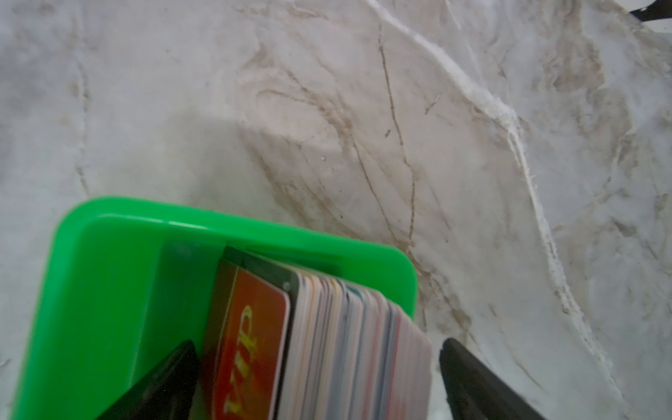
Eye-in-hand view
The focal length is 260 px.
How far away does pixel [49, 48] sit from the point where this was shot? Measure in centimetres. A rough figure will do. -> 9 centimetres.
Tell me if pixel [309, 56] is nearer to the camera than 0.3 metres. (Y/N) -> Y.
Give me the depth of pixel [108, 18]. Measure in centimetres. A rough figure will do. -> 9 centimetres.
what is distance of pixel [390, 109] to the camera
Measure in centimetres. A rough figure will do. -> 13 centimetres.
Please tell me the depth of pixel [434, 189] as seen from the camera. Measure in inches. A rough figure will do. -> 5 inches.
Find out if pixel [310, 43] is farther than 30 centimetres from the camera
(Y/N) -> N.
